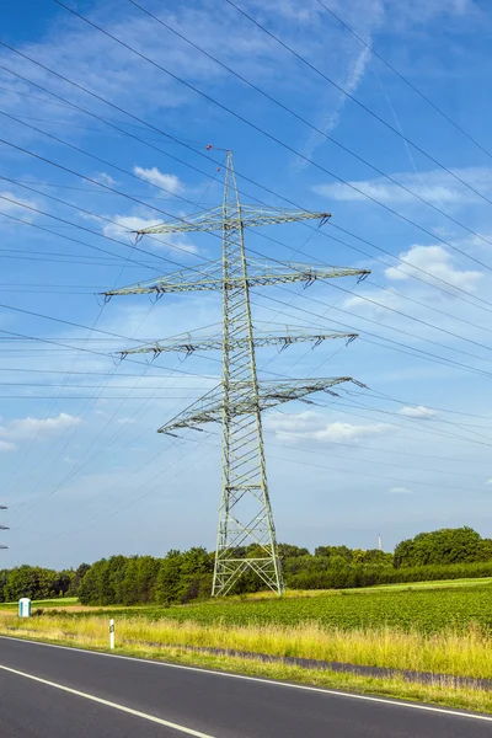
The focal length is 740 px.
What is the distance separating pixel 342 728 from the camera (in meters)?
9.20

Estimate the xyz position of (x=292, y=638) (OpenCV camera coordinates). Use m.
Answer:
(1.30, 7.63, 20.84)

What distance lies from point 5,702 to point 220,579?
32.5 meters

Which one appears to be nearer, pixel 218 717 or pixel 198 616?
pixel 218 717

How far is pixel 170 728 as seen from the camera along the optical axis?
930 cm

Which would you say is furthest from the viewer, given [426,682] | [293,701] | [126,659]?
[126,659]

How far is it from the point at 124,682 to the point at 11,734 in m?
5.60

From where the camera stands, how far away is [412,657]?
16656 millimetres

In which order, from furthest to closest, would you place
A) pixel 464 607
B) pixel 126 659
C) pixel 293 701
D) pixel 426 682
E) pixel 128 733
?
pixel 464 607, pixel 126 659, pixel 426 682, pixel 293 701, pixel 128 733

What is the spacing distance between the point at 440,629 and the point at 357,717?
12.1 metres

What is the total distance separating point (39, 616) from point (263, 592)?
15.4 metres

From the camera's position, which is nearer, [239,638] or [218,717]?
[218,717]

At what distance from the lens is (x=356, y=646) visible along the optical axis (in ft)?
60.8

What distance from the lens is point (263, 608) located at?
3594 centimetres

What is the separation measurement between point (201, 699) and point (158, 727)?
262 centimetres

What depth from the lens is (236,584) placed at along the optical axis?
5816 centimetres

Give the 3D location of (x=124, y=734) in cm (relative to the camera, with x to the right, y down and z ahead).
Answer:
(-147, 444, 895)

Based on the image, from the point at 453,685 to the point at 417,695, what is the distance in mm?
1219

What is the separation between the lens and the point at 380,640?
1839 cm

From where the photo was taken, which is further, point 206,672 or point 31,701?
point 206,672

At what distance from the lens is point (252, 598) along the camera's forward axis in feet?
150

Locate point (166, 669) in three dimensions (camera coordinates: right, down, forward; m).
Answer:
(-1.81, 6.87, 16.86)

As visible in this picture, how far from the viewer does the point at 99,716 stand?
1041 cm
